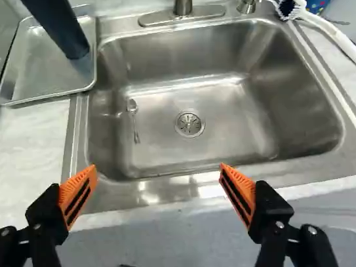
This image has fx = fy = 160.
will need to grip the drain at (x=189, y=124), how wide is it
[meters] 0.10
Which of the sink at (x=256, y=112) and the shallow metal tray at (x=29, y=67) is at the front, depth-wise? shallow metal tray
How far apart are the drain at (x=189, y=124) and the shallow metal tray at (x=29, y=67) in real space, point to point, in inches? 19
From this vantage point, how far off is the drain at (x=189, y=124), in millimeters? 524
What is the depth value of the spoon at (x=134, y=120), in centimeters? 54
